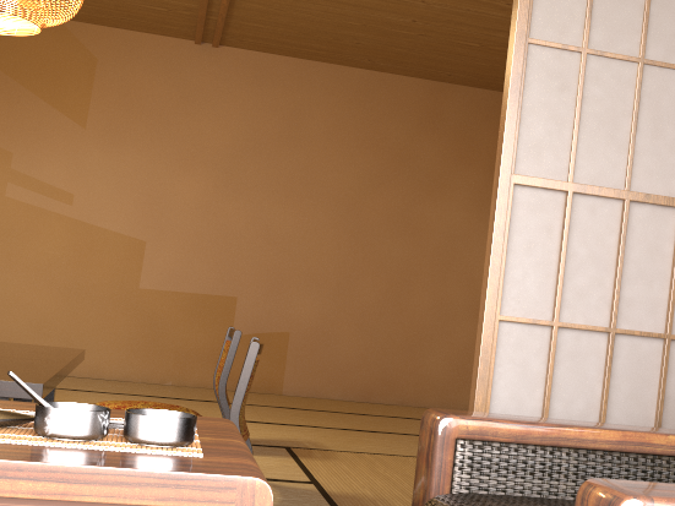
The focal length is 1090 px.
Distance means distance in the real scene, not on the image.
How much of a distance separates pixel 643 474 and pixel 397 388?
643 cm

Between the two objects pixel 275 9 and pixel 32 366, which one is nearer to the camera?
pixel 32 366

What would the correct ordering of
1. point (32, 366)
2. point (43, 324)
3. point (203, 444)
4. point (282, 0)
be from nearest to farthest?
point (203, 444)
point (32, 366)
point (282, 0)
point (43, 324)

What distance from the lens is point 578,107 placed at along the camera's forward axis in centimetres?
232

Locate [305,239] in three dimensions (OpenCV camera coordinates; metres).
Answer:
(-0.23, -0.10, 8.20)

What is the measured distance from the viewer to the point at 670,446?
6.15ft

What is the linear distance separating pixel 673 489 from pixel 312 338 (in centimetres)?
706

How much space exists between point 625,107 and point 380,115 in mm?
5180

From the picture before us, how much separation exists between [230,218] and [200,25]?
4.62 ft

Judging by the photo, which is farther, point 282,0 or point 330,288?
point 330,288

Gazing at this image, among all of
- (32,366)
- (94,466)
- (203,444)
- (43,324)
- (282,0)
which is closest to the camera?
(94,466)

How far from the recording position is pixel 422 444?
1.89m

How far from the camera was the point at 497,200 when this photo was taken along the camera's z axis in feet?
7.45

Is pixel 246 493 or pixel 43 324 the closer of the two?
pixel 246 493

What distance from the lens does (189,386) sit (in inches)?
316

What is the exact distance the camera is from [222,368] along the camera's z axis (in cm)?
513

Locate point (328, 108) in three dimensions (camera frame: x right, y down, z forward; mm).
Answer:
(-56, -1075, 8258)

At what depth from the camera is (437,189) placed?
27.5 feet

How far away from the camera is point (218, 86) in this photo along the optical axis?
8133 mm

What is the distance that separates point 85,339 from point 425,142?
115 inches

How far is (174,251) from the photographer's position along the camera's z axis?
8.04 metres

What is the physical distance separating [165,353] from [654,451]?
21.0 ft

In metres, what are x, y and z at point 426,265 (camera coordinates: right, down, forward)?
(0.69, 0.09, 8.34)
